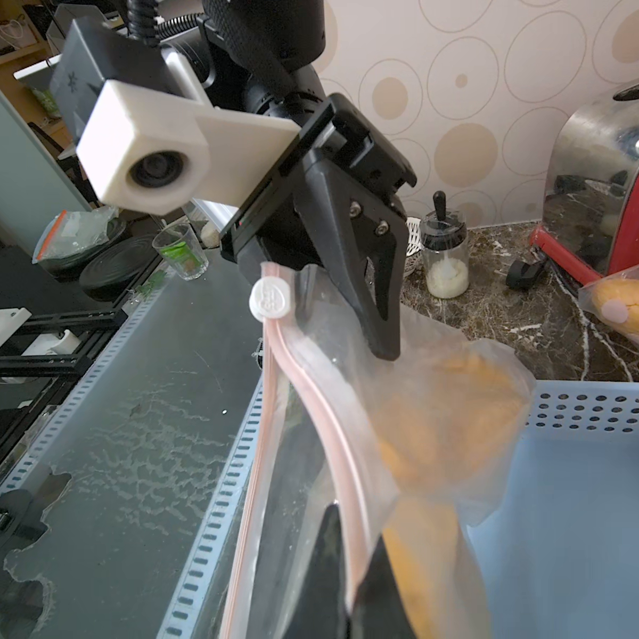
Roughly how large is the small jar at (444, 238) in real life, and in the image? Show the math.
Physical span ≈ 14.8 cm
Edges: (441, 191), (448, 298)
Span in pixels = √((448 − 441)² + (298 − 191)²) = 107 px
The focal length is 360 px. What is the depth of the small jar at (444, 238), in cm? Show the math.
Depth = focal length × physical span / span in pixels = 360 × 14.8 / 107 = 49.8 cm
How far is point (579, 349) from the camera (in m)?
0.429
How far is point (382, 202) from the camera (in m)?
0.190
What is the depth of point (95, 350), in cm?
69.7
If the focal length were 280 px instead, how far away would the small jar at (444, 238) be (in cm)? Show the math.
Depth = focal length × physical span / span in pixels = 280 × 14.8 / 107 = 38.7 cm
